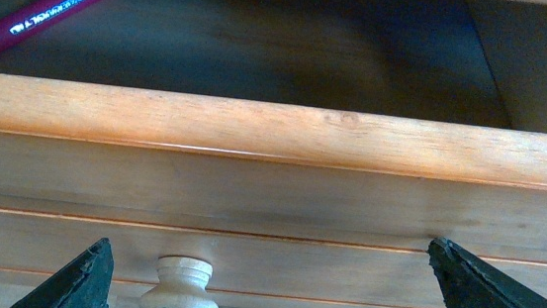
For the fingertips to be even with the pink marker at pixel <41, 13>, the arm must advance 15.7 centimeters.
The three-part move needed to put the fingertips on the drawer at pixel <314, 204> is 0.9 centimeters right, 2.1 centimeters up and 0.9 centimeters back.
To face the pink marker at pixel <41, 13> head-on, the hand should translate 11.8 centimeters left and 3.0 centimeters up.
